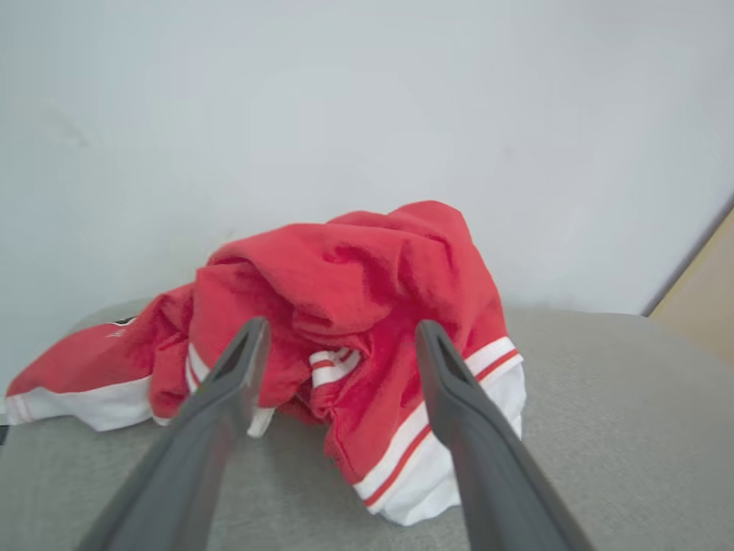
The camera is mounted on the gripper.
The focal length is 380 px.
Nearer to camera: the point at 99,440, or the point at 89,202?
point at 99,440

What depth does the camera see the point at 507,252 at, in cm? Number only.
67.1

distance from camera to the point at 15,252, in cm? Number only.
35.1

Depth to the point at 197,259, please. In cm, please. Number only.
43.9

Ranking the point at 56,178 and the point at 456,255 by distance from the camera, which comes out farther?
point at 56,178

